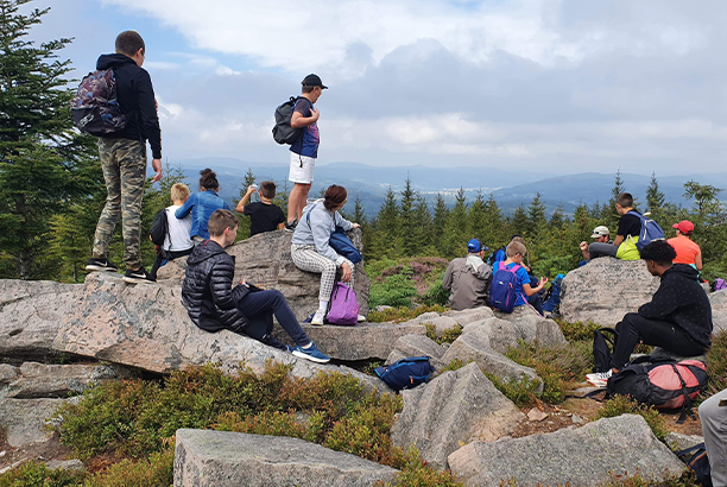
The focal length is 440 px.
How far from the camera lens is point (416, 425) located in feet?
17.6

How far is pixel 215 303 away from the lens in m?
6.31

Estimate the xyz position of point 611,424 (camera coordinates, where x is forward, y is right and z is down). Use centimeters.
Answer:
(475, 267, 195)

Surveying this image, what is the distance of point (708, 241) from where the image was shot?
2059 cm

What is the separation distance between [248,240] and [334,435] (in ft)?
18.2

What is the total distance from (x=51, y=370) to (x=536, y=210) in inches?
2028

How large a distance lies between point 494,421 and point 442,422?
695mm

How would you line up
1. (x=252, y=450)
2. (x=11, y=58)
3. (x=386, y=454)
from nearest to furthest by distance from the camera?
(x=252, y=450), (x=386, y=454), (x=11, y=58)

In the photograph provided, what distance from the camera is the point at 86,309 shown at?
669 centimetres

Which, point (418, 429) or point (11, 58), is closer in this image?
point (418, 429)

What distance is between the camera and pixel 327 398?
241 inches

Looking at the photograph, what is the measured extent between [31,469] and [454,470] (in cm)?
494

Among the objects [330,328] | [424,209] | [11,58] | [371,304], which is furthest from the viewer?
[424,209]

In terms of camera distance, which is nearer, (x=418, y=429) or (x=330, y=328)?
(x=418, y=429)

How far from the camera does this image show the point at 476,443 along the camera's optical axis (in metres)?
4.42

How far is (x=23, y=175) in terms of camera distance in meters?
16.8

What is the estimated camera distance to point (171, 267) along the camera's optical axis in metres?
9.35

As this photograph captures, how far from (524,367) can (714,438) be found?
2.60 m

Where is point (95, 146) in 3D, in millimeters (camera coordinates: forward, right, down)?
(21781, -13260, -4792)

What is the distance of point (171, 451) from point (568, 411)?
5126 mm

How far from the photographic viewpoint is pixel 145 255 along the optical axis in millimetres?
18234

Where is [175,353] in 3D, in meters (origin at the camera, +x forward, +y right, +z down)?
(6.59, -2.82, 1.65)

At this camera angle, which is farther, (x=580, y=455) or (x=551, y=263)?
(x=551, y=263)
